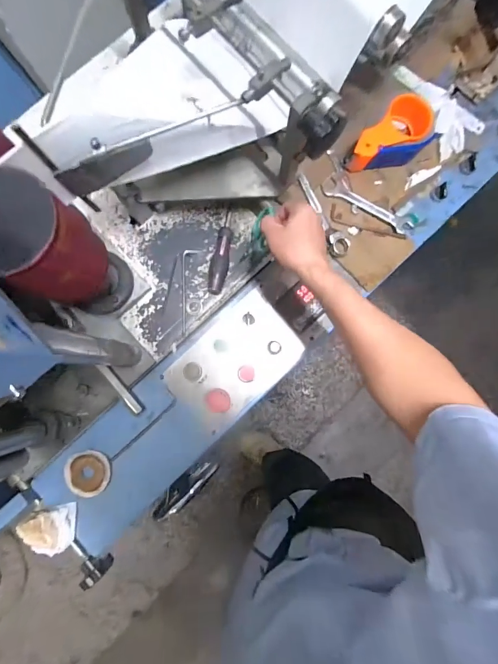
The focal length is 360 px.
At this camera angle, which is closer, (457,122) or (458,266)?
(457,122)

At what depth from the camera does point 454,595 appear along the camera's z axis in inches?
7.95

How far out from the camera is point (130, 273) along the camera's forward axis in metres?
0.594

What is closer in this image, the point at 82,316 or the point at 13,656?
the point at 82,316

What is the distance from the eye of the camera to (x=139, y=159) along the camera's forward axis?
44.0 cm

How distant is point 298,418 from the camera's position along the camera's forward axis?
1.304 m

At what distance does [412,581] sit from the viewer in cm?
23.9

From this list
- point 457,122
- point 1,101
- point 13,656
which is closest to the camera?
point 457,122

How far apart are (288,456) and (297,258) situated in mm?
797

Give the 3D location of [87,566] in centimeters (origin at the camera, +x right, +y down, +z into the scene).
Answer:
(-27.2, 39.6, 60.0)

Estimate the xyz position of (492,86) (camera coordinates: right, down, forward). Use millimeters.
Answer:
(451, -456, 660)

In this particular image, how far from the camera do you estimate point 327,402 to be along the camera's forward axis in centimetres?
132.0

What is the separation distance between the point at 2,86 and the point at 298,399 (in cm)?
133.7

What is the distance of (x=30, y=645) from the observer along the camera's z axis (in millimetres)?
1242

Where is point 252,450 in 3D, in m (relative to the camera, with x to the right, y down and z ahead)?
(0.011, 0.426, 1.274)

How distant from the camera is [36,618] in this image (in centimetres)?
125.7

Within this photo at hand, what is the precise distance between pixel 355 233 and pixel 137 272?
0.394 metres

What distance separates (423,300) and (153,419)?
3.853 feet

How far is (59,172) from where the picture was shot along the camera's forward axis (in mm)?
420

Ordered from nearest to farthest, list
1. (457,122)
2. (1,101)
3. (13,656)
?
(457,122)
(1,101)
(13,656)

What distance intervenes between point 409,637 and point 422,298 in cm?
135.1

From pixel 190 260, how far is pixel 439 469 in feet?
1.609
